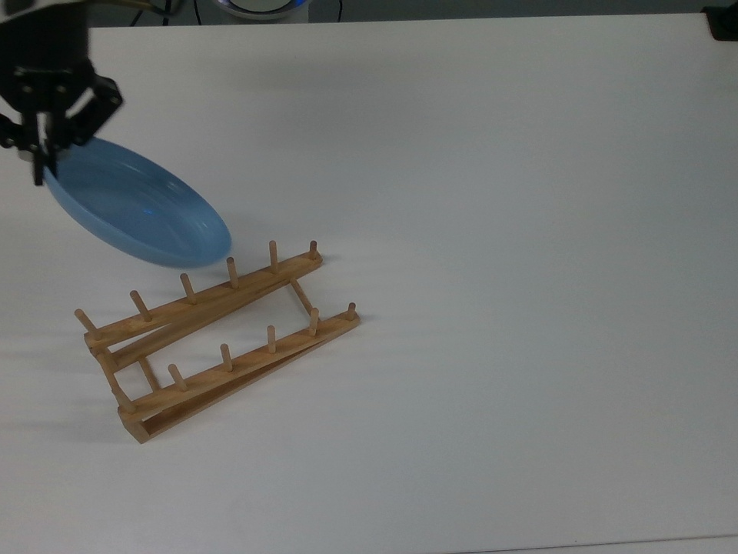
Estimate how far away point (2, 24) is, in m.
0.482
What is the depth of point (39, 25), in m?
0.482
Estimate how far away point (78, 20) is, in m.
0.501
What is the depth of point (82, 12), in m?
0.502
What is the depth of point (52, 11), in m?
0.484
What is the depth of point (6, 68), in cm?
52.1
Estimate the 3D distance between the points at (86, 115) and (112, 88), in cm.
3.3
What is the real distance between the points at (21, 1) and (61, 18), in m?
0.046
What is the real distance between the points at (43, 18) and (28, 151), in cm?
13.4
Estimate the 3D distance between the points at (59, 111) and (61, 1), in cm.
9.7
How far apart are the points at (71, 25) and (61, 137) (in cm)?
11.2
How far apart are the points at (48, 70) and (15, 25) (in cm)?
3.8
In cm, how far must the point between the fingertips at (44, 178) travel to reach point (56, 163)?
2.8
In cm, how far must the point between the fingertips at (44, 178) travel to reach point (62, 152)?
3.6
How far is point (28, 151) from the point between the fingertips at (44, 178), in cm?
4.2
